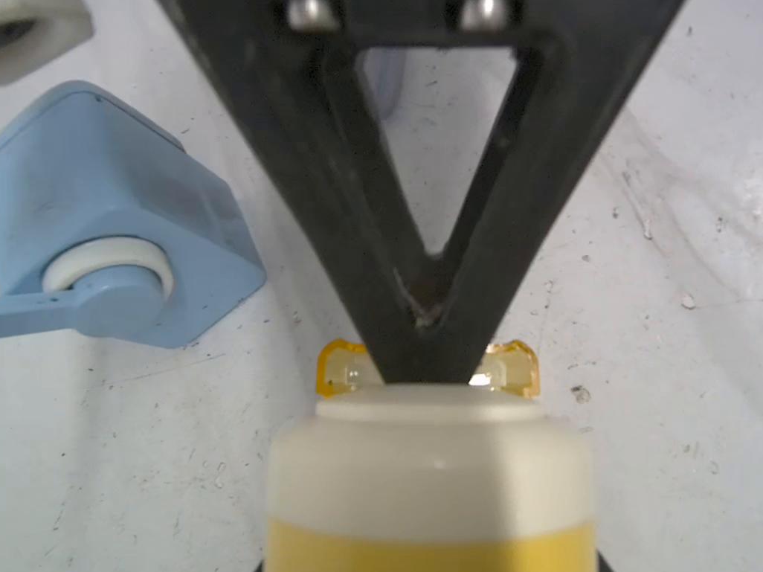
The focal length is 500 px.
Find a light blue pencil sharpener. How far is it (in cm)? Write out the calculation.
Position in the image: (116, 227)
Opposite edges: (20, 115), (84, 334)
Size in the image = sqrt((84 - 20)**2 + (334 - 115)**2) = 228 px
Actual size ~ 6.8 cm
Depth = focal length * actual size / size in the image = 500 * 6.8 / 228 = 14.9 cm
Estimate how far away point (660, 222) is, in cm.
16.2
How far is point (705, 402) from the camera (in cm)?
14.4
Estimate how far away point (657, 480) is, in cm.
14.3
